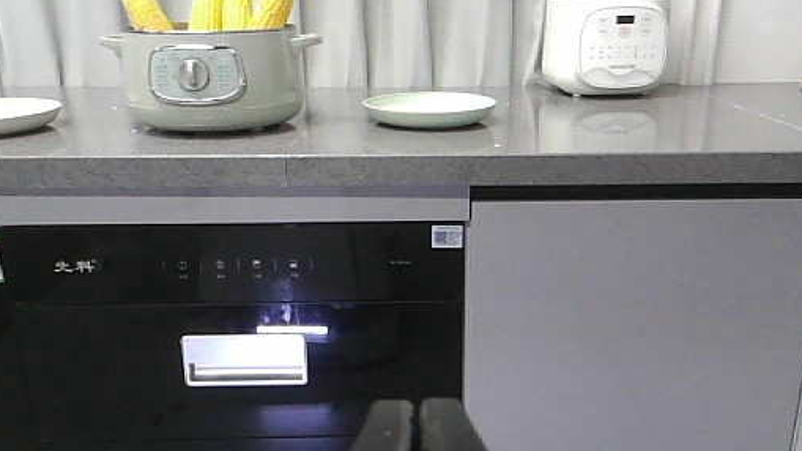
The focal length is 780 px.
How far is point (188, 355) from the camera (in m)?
1.06
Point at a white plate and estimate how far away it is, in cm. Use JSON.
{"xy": [435, 109], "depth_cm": 124.0}
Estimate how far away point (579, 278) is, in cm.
104.3
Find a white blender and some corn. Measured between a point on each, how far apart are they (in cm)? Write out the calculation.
White blender: at (605, 18), depth ≈ 131.1 cm
Corn: at (273, 10), depth ≈ 107.2 cm
Offset in the image plane ≈ 51.3 cm
Depth offset = 131.1 - 107.2 = 23.9 cm
Total distance = sqrt(offset in the image plane^2 + depth offset^2) = sqrt(51.3^2 + 23.9^2) = 56.6 cm
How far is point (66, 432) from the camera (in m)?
1.09
